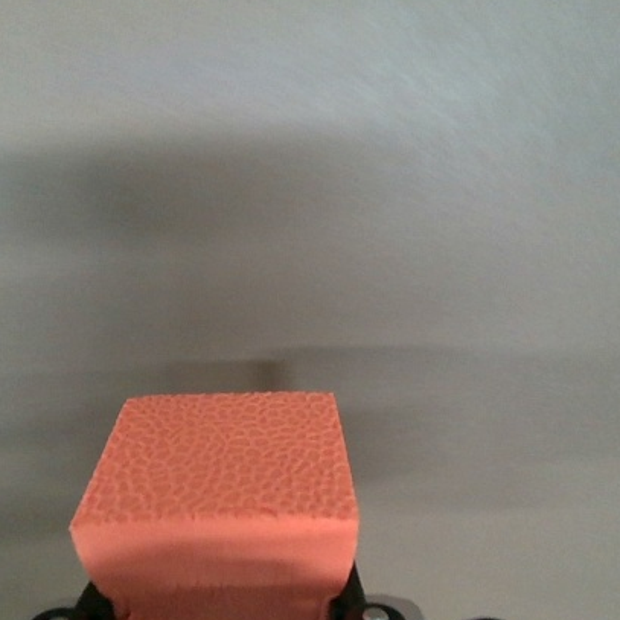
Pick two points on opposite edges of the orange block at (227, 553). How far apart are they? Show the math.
Actual size ≈ 5.8 cm
Edges: (78, 553), (354, 553)
Apparent size = 354 − 78 = 276 px
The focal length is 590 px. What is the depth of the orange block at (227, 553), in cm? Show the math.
Distance = focal length × actual size ÷ apparent size = 590 × 5.8 ÷ 276 = 12.4 cm
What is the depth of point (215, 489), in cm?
13.0
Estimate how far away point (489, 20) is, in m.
0.168
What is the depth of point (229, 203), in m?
0.188
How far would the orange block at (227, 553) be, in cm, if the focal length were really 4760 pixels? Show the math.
Distance = focal length × actual size ÷ apparent size = 4760 × 5.8 ÷ 276 = 100.0 cm
